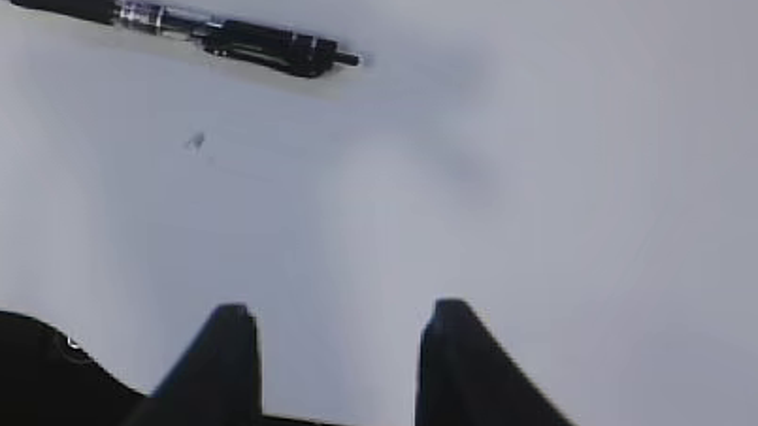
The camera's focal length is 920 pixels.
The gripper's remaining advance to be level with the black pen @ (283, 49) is 22.5 cm.
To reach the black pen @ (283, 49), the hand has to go left.
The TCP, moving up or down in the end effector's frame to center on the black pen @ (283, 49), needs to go 3.9 cm down.
